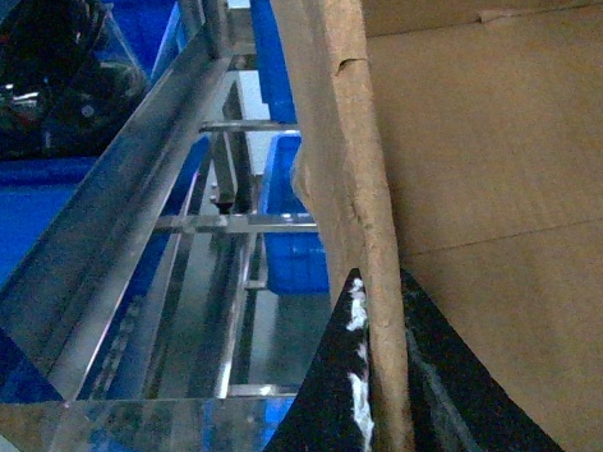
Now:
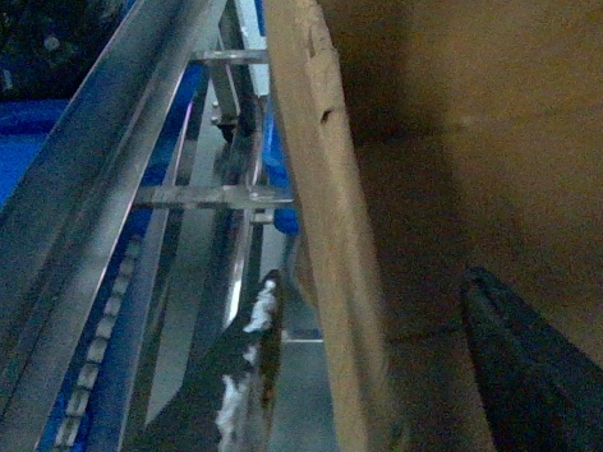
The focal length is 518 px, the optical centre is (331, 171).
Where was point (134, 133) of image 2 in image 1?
[156, 176]
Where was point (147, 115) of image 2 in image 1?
[166, 163]
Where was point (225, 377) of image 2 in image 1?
on the gripper
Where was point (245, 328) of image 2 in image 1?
on the gripper
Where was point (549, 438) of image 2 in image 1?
on the gripper
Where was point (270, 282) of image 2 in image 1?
on the gripper
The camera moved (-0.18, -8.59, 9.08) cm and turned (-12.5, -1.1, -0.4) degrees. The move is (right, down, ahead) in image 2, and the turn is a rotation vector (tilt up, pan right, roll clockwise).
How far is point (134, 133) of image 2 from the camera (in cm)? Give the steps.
In image 1: (156, 176)
Lens distortion: small
Without the rotation = (156, 176) rotated by (12.5, 1.1, 0.4) degrees = (164, 61)
Parallax in y = 61 - 133 = -72 px
Pixels from centre = 61 - 171 = -110 px
Depth = (focal length × move down - pixels from centre × move ahead) / parallax = (518 × (-8.59) - (-110) × 9.08) / (-72) = (-4449.62 - (-998.8)) / (-72) = -3450.82 / (-72) = 47.9 cm
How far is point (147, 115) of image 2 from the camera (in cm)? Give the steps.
In image 1: (166, 163)
Lens distortion: small
Without the rotation = (166, 163) rotated by (12.5, 1.1, 0.4) degrees = (173, 47)
Parallax in y = 47 - 115 = -68 px
Pixels from centre = 47 - 171 = -124 px
Depth = (focal length × move down - pixels from centre × move ahead) / parallax = (518 × (-8.59) - (-124) × 9.08) / (-68) = (-4449.62 - (-1125.92)) / (-68) = -3323.7 / (-68) = 48.9 cm
